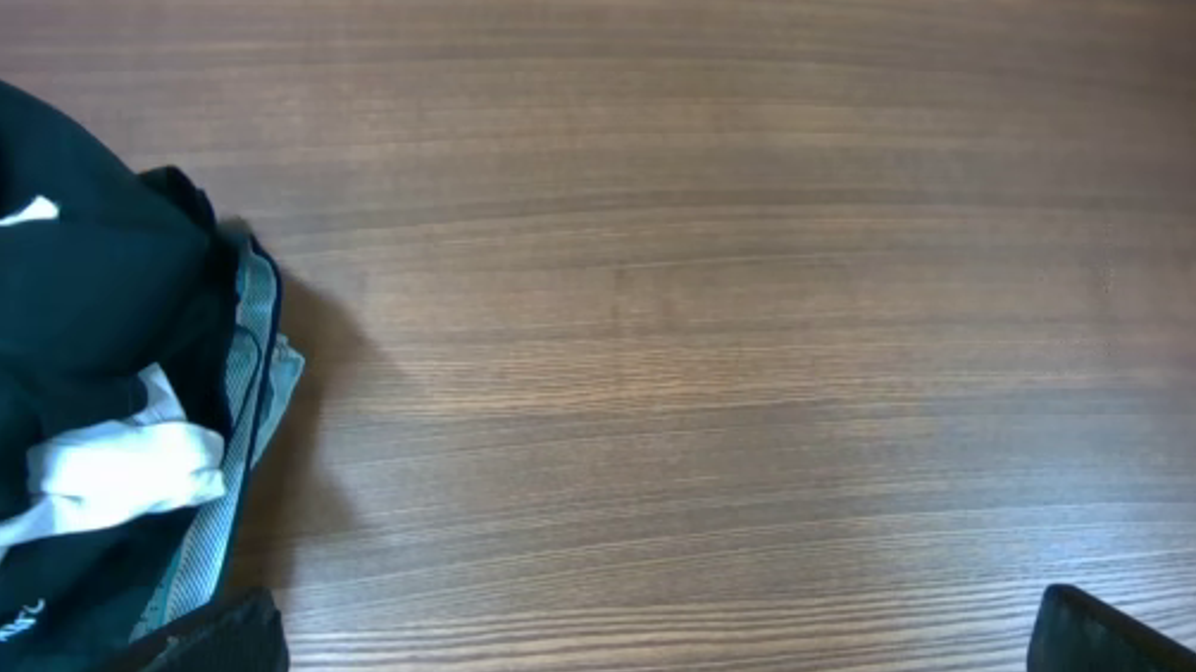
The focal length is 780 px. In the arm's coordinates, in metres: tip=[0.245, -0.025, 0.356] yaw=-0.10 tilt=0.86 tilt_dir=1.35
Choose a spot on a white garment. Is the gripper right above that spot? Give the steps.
White garment: pixel (125, 468)
Going straight down, the gripper lands at: (566, 661)
Error right in the picture ≈ -0.198 m
Error up in the picture ≈ 0.072 m
Picture right, in the arm's axes = (cos(yaw), sin(yaw)) = (cos(-0.10), sin(-0.10)) = (0.995, -0.100)
Picture up, in the arm's axes = (-sin(yaw), cos(yaw)) = (0.100, 0.995)
Move = error right × picture right + error up × picture up = -0.198 × (0.995, -0.100) + 0.072 × (0.100, 0.995) = (-0.190, 0.091) m
New position = tip + move = (0.245, -0.025) + (-0.190, 0.091) = (0.055, 0.066) m
Length of the move = √((-0.190)² + 0.091²) = 0.211 m
Lined up (within 0.02 m)? 0.211 ≥ 0.02, so no
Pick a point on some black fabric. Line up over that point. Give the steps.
Black fabric: pixel (60, 301)
Going straight down, the gripper lands at: (566, 661)
Error right in the picture ≈ -0.228 m
Error up in the picture ≈ 0.135 m
Picture right, in the arm's axes = (cos(yaw), sin(yaw)) = (cos(-0.10), sin(-0.10)) = (0.995, -0.100)
Picture up, in the arm's axes = (-sin(yaw), cos(yaw)) = (0.100, 0.995)
Move = error right × picture right + error up × picture up = -0.228 × (0.995, -0.100) + 0.135 × (0.100, 0.995) = (-0.213, 0.157) m
New position = tip + move = (0.245, -0.025) + (-0.213, 0.157) = (0.032, 0.132) m
Length of the move = √((-0.213)² + 0.157²) = 0.265 m
Lined up before the move (within 0.02 m)? 0.265 ≥ 0.02, so no
